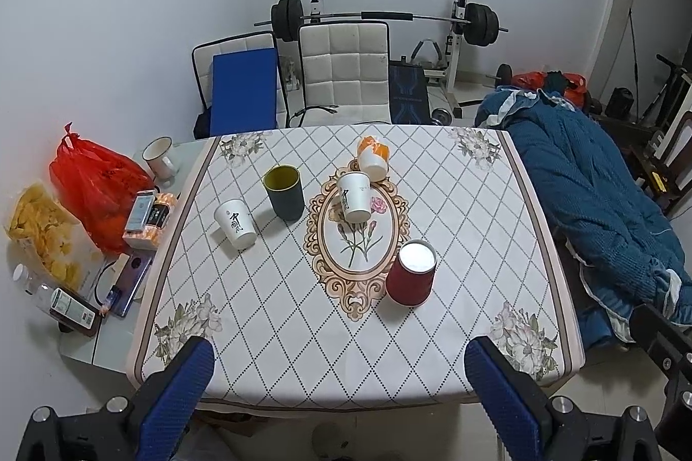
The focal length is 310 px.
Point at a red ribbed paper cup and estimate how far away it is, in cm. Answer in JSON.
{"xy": [410, 275], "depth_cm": 45.4}
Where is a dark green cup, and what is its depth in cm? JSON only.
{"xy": [284, 191], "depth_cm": 55.4}
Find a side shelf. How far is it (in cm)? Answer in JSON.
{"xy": [80, 339], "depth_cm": 50.6}
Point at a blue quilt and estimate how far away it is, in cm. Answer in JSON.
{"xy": [600, 212], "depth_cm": 96.0}
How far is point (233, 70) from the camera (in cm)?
111.8
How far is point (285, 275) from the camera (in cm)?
57.3
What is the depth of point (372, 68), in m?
1.205
